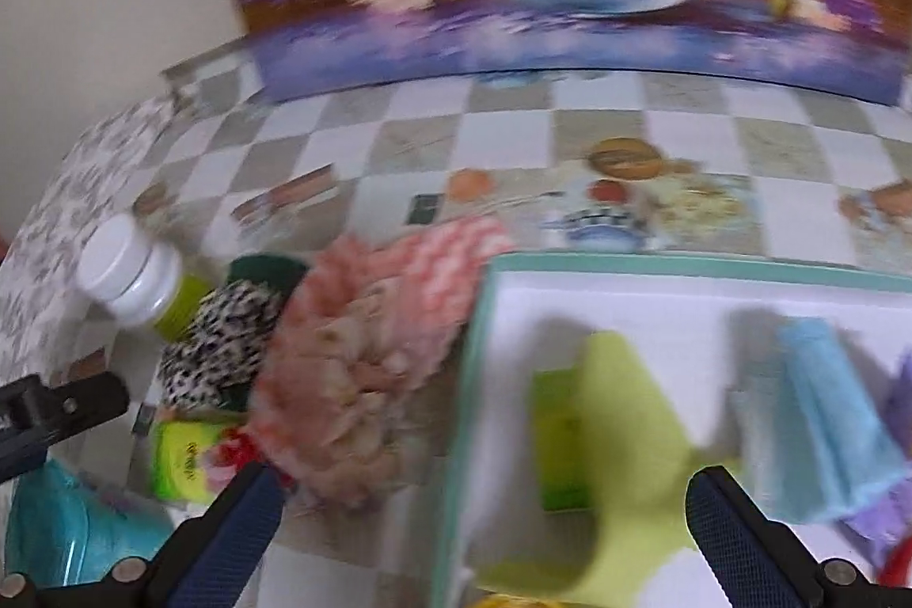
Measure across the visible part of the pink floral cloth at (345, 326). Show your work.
True span: about 8.1 cm
Opposite edges: (290, 298), (434, 371)
Span in pixels = sqrt((434 - 290)^2 + (371 - 298)^2) = 161 px
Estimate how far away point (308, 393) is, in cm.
19.4
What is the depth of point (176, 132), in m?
0.440
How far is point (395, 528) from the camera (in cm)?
22.0
